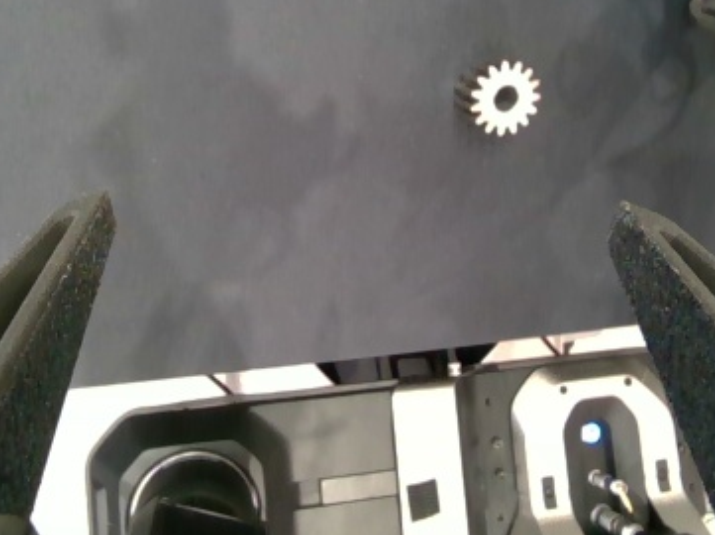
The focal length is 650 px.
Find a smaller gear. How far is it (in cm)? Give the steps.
Pixel: (496, 96)
Endpoints: (471, 115), (537, 79)
Span in the image = √((537 − 471)² + (115 − 79)²) = 75 px
Physical span ≈ 4.2 cm
Distance from the camera = focal length × physical span ÷ span in the image = 650 × 4.2 ÷ 75 = 36.4 cm
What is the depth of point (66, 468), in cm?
45.5
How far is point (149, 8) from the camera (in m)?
0.335
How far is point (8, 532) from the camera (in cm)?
6.3
